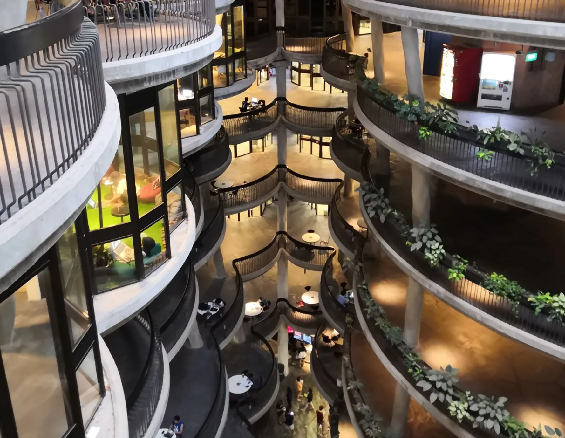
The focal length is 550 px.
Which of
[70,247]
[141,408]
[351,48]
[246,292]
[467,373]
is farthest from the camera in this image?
[246,292]

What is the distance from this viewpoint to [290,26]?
30312mm

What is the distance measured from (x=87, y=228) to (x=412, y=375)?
28.2ft

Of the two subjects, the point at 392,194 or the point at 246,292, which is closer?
the point at 392,194

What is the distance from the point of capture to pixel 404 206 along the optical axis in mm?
16922

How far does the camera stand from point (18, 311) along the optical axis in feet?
20.5

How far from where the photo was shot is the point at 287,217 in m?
33.3

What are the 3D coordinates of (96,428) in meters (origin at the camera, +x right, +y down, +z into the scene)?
(-2.76, 3.11, 8.14)

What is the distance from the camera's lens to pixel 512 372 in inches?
575

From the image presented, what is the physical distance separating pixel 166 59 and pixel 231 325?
14.8 meters

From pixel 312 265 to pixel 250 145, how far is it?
33.4ft

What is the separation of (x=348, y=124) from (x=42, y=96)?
20.1 m

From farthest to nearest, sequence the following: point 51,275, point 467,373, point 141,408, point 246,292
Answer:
point 246,292, point 467,373, point 141,408, point 51,275

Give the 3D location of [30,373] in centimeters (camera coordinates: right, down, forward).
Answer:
(-294, 180, 638)

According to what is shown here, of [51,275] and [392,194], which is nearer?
[51,275]

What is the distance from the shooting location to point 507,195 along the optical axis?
36.6ft

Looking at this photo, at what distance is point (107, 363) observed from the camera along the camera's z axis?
927cm

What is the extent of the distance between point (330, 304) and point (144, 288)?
40.8 ft

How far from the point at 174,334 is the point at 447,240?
816 cm

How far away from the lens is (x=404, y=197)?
17.6 meters

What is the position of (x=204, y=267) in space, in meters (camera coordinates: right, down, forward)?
(-3.89, 2.41, 27.50)

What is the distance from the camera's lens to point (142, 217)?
11.3 metres

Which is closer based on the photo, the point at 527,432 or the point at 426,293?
the point at 527,432
